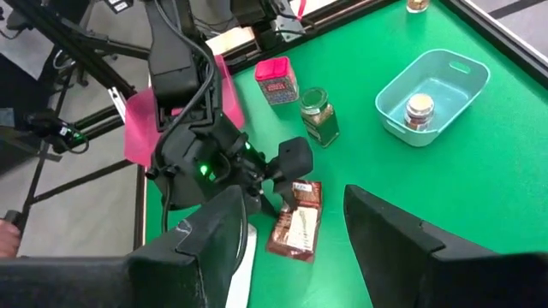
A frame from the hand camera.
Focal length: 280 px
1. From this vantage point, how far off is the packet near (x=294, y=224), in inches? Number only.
17.0
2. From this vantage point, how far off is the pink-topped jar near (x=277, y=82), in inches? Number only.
20.9
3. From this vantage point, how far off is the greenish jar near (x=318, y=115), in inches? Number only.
16.7
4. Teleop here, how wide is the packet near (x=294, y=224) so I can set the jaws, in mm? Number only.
62
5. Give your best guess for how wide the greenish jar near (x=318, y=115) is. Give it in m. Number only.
0.051
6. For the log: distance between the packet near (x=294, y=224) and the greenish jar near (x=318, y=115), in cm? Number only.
17.1
